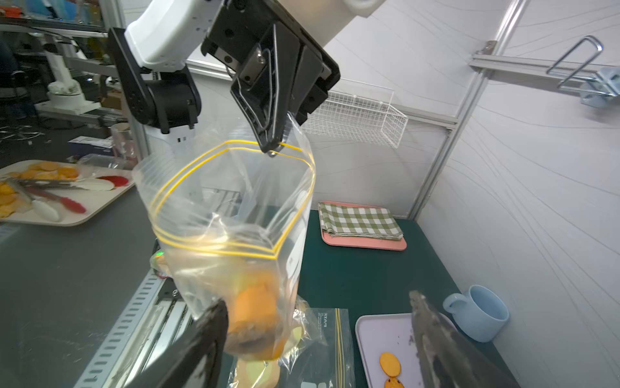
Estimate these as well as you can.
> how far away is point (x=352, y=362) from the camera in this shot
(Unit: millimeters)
Approximately 457 millimeters.
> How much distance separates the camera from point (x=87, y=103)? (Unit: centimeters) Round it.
Approximately 102 centimeters.
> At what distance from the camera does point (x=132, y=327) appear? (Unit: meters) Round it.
Approximately 0.43 meters.
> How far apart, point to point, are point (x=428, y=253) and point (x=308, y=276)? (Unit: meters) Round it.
Approximately 0.47 meters.
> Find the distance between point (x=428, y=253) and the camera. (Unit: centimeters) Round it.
Approximately 80 centimeters.
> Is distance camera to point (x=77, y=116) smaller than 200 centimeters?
Yes.
